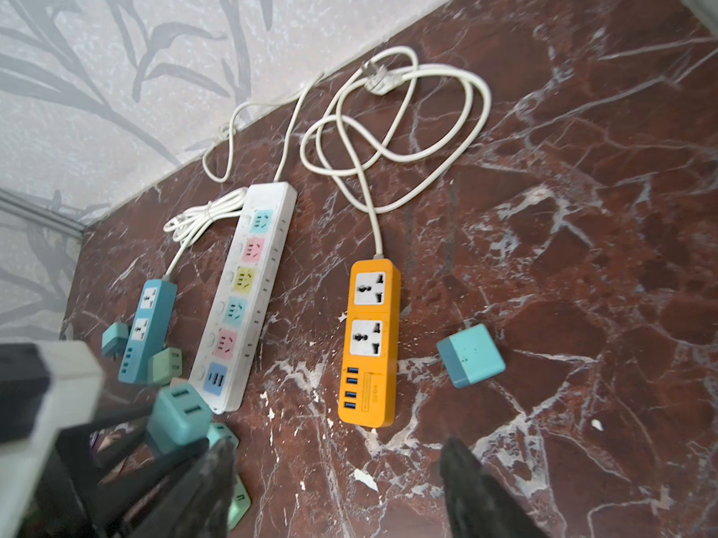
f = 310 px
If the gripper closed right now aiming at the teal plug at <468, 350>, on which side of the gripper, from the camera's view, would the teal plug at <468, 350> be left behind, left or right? Right.
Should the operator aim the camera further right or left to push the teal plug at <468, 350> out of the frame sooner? Left.
